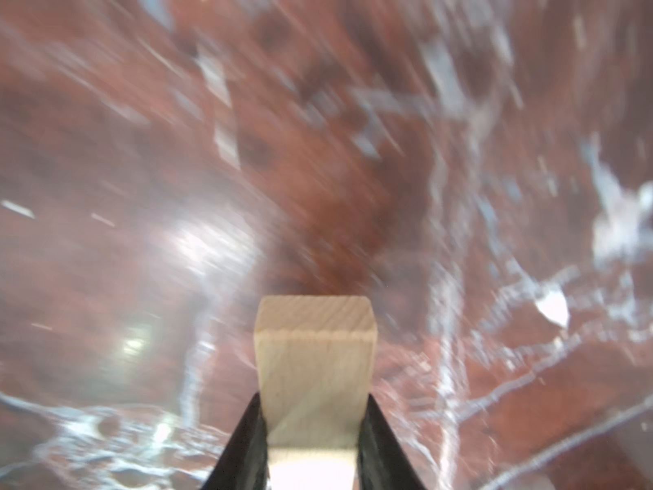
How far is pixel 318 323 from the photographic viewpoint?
0.067 meters

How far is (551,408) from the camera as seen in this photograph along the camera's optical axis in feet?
0.443

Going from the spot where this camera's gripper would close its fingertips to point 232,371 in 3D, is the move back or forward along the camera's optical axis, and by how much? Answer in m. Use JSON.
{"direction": "forward", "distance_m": 0.025}

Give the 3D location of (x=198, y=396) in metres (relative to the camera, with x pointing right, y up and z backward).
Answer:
(-0.061, -0.066, -0.126)

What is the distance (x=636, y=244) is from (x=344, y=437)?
0.374 feet

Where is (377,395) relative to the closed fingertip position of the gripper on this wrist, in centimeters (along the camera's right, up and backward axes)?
(2.8, -1.4, -3.3)

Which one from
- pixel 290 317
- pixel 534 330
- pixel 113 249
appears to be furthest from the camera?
pixel 534 330

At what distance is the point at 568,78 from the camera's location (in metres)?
0.077

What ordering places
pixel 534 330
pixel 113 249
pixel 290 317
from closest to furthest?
pixel 290 317
pixel 113 249
pixel 534 330

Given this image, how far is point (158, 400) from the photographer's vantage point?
127 millimetres

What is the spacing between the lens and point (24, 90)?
72 mm

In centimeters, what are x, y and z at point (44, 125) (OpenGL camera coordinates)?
(-8.2, 3.2, -7.5)

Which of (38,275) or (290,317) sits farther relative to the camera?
(38,275)

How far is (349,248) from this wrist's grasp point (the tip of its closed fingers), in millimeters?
51

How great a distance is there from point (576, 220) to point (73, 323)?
0.188 meters

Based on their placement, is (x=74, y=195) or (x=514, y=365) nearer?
(x=74, y=195)

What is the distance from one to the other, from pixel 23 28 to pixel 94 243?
0.187ft

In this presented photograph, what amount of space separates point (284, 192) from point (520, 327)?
105mm

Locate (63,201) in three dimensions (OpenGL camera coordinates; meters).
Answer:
(-0.086, 0.013, -0.085)

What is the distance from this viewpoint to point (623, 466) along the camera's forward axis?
6.17 inches

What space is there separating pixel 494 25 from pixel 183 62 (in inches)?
3.14

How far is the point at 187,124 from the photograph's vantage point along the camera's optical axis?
7.7cm

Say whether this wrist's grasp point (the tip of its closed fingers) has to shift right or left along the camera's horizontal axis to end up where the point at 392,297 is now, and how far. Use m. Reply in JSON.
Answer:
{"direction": "right", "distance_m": 0.029}

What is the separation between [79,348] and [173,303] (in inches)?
2.02

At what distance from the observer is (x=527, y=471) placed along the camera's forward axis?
15.7 cm

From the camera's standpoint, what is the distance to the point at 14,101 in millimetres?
73
